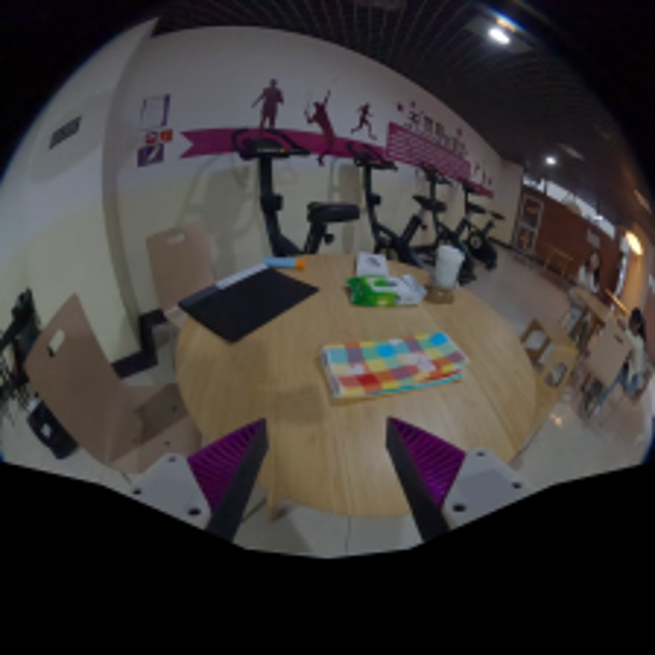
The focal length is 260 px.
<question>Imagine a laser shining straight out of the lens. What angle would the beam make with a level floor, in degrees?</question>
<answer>36°</answer>
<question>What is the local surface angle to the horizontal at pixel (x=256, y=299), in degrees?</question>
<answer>4°</answer>
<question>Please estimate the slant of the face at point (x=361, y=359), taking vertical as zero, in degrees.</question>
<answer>88°</answer>
